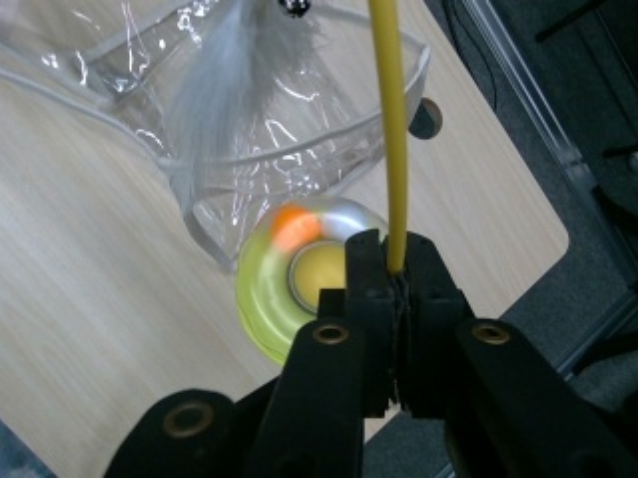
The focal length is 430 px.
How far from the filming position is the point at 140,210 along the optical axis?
1.415 ft

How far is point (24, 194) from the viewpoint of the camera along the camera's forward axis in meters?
0.41

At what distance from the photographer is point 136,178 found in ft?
1.41

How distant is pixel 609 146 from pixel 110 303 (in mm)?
1463

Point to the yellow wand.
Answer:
(387, 128)

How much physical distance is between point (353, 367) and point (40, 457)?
18.60 inches

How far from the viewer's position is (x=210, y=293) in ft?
1.46

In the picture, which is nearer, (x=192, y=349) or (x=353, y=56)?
(x=192, y=349)

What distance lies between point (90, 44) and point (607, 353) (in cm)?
145.8

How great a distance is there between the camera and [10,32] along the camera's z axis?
1.122 feet

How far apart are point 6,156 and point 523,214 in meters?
0.55

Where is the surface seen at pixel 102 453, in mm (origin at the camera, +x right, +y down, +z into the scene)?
(-205, 204, 425)

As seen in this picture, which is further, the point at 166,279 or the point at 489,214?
the point at 489,214

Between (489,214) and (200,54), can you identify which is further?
(489,214)

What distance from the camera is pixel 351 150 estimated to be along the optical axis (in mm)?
474

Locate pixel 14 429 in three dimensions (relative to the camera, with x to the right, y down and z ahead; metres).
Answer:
(-0.274, 0.173, 0.410)

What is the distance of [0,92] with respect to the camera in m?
0.41

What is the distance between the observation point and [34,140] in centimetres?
41.3
